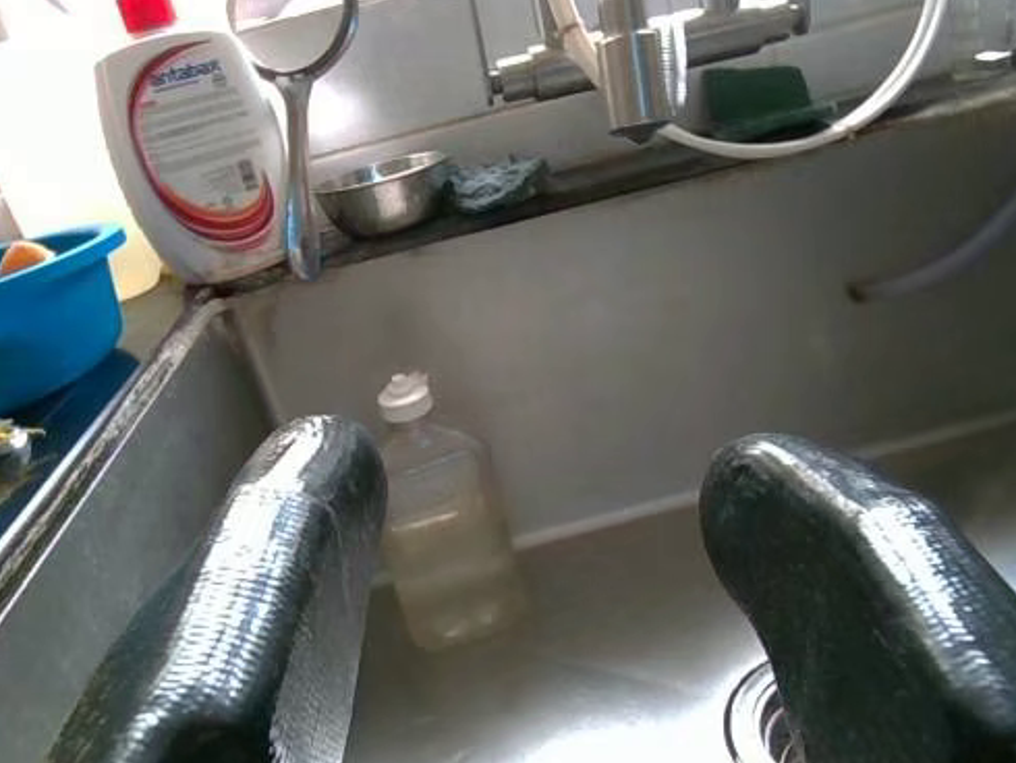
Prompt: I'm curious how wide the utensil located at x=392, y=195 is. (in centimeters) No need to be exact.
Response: Close to 7 centimeters.

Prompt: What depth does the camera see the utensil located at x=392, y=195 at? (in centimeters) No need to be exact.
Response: The depth is 48 centimeters.

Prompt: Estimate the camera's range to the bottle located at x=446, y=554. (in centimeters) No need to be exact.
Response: I'd estimate 51 centimeters.

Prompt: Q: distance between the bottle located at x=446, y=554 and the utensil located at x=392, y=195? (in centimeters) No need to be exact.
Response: 22 centimeters or so.

